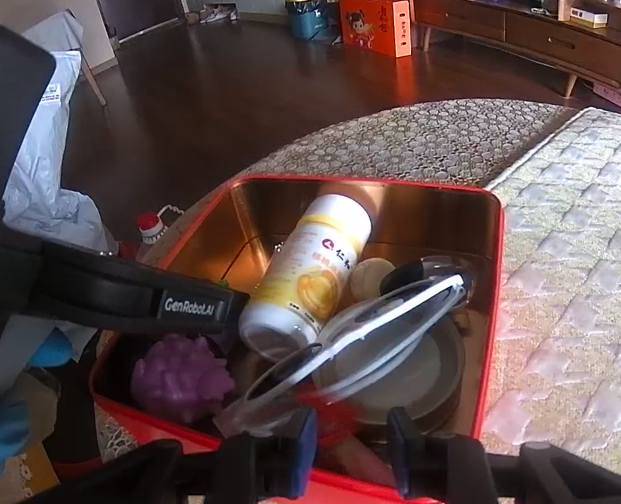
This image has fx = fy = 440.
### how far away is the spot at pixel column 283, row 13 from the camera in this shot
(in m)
approximately 3.03 meters

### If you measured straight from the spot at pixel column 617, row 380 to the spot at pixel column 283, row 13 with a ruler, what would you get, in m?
approximately 3.45 meters

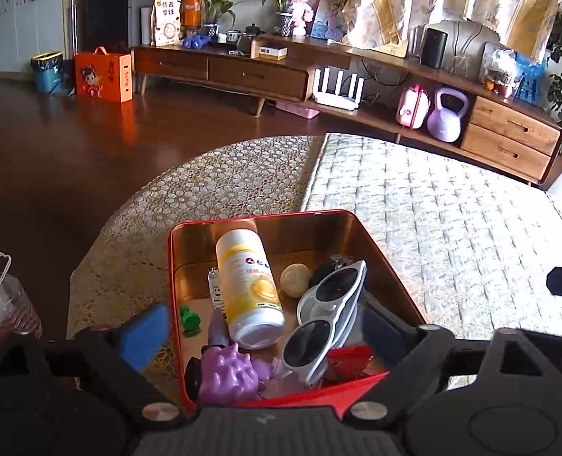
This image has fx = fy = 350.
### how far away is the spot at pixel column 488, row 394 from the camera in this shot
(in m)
approximately 0.06 meters

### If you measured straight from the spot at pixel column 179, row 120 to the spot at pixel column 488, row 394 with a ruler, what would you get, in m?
approximately 2.02 meters

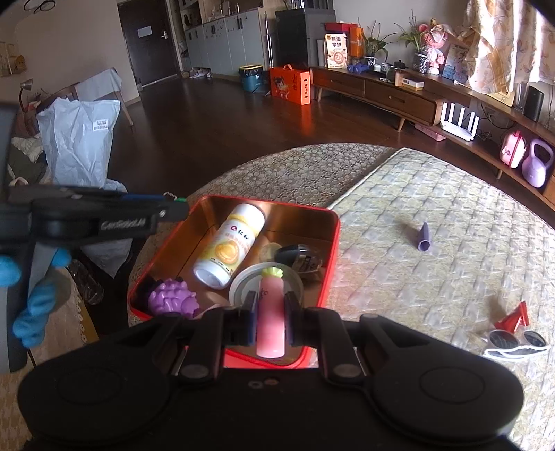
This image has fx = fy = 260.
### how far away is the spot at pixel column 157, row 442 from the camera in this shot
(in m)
approximately 0.03 meters

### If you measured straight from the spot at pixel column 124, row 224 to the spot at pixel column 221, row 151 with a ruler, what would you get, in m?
approximately 1.62 meters

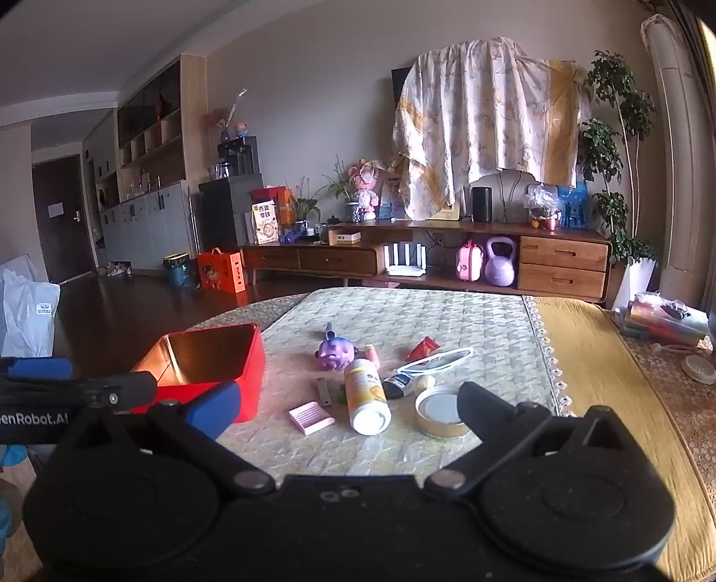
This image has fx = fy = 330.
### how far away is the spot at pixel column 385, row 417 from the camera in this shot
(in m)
approximately 0.35 meters

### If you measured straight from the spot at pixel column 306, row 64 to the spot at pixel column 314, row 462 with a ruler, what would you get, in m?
approximately 2.65 meters

